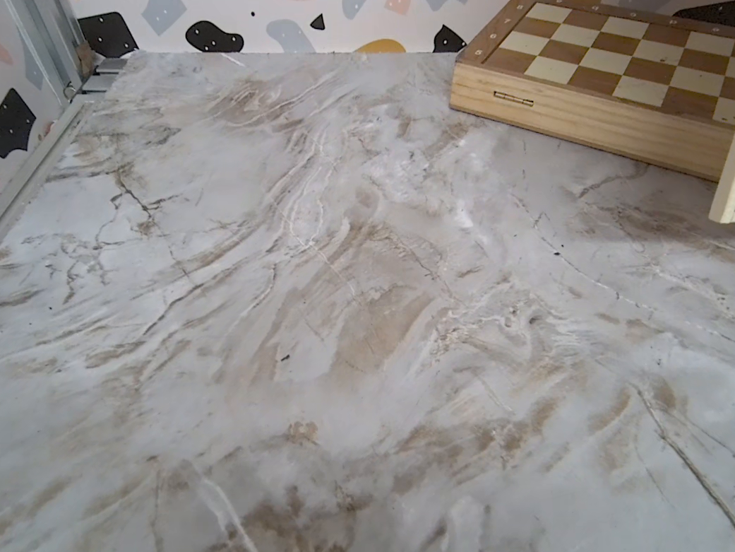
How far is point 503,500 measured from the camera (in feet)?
0.541

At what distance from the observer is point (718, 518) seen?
16.1cm

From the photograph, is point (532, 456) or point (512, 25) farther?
point (512, 25)

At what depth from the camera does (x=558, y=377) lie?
20.0cm

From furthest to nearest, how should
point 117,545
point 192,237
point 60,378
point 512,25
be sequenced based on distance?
point 512,25, point 192,237, point 60,378, point 117,545

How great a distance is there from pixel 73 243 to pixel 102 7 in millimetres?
241

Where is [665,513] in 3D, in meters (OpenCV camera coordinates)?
(0.103, 0.078, 0.162)

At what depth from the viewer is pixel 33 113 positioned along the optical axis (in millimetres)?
406

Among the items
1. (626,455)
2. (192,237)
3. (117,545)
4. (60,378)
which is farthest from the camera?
(192,237)

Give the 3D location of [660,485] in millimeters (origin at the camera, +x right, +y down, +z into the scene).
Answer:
(105, 71, 169)

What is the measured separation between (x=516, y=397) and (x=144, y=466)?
15.0 cm

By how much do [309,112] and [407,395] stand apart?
22.6cm

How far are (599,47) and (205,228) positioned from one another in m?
0.271

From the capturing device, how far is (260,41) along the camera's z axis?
1.389 feet

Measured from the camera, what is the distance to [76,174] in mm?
307

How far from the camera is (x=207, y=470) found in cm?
17.3

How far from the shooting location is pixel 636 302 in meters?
0.228

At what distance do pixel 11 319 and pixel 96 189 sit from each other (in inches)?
3.82

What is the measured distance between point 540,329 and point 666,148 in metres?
0.140

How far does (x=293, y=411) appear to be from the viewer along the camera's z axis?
0.622ft

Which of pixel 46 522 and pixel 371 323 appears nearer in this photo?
pixel 46 522

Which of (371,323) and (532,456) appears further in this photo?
(371,323)

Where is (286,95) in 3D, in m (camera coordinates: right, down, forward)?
(-0.062, -0.122, 0.369)
